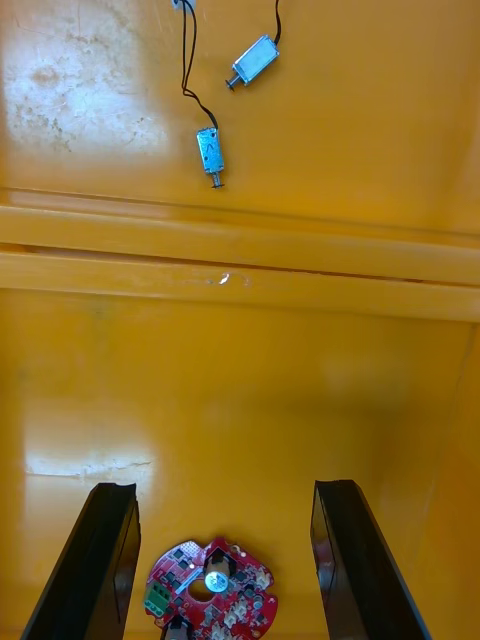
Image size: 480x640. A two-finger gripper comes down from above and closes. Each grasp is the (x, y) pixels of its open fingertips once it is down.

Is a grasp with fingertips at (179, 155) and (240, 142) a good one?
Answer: Yes

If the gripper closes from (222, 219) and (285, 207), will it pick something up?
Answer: No

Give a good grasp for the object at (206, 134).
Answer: [[181, 166], [242, 153]]

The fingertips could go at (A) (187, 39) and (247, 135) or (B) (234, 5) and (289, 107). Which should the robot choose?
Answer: B

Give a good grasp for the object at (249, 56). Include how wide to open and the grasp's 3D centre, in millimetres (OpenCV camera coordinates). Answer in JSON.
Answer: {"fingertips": [[228, 40], [272, 96]], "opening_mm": 33, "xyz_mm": [10, -120, 194]}

